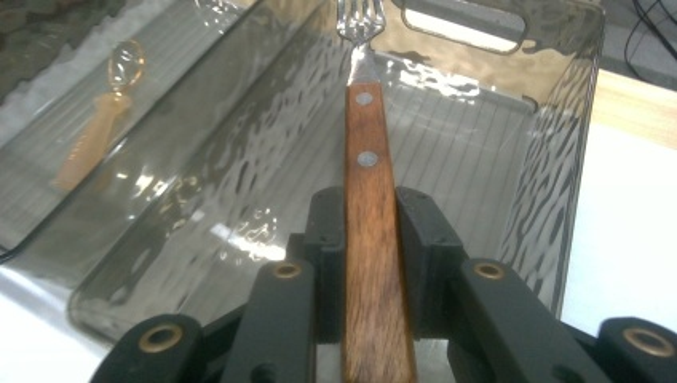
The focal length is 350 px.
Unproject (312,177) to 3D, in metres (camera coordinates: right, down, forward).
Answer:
(-0.017, -0.009, 0.230)

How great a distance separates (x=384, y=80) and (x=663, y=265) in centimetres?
21.6

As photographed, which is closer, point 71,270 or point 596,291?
point 71,270

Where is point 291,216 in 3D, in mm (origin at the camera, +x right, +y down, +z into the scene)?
(-29, 15, 217)

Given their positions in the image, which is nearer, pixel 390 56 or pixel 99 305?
pixel 99 305

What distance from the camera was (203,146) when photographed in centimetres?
20.1

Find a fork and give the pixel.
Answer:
(368, 240)

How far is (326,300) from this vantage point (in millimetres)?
73

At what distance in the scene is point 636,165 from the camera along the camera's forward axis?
0.785 feet

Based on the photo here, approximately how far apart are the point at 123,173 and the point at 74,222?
0.028m

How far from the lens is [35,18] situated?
0.764 ft

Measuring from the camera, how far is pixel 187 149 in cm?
19.3

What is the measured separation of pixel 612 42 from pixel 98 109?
1.618 metres

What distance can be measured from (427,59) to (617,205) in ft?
0.547

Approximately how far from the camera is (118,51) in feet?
0.879

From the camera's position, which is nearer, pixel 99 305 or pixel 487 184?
pixel 99 305

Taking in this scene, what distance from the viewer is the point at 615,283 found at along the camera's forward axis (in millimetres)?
200

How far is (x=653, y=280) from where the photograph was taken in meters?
0.202
